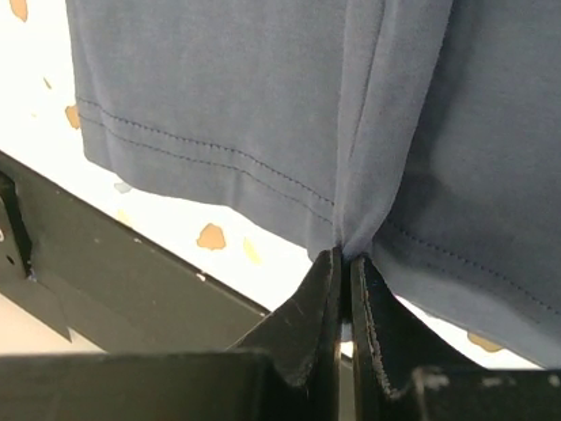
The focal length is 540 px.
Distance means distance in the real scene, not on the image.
Prompt: Between the spot at pixel (442,230) and the spot at pixel (201,102), what's the distance?
Response: About 8.3 cm.

Prompt: What's the z-distance of the spot at pixel (442,230) from the camera?
Response: It's 14.6 cm away.

Prompt: delta depth the spot at pixel (258,162) vs the spot at pixel (317,270)?
Response: Looks like 4.6 cm.

Prompt: ok so the spot at pixel (292,353) and the spot at pixel (201,102), which one is further away from the camera in this shot
Response: The spot at pixel (201,102) is the more distant one.

Prompt: Tell me how far into the scene the spot at pixel (268,33) sits, measured from the camera.
Response: That's 14.3 cm.

Prompt: Where along the depth axis is the spot at pixel (53,53), counting from the camera?
Response: Around 21.3 cm.

Prompt: Between the spot at pixel (317,270) and the spot at pixel (292,353), what's the distance?
Response: I get 4.6 cm.

Prompt: How far is the spot at pixel (258,162) located from the spot at pixel (53,53)?
Response: 9.9 cm

